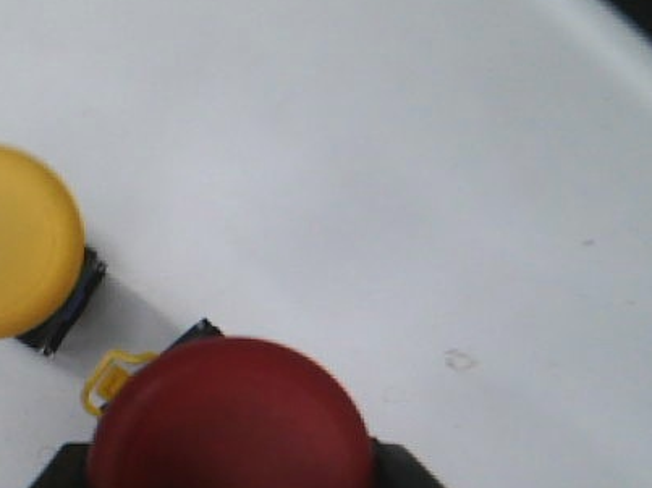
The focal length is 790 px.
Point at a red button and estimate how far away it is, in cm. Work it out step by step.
Pixel: (230, 459)
Opposite edges: (91, 486), (371, 486)
Size in the image = 371 - 91 = 280 px
Real size ~ 3.8 cm
Depth = focal length * real size / size in the image = 790 * 3.8 / 280 = 10.7 cm
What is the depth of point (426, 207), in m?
0.25
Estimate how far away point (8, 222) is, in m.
0.16
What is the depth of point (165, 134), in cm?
24.3
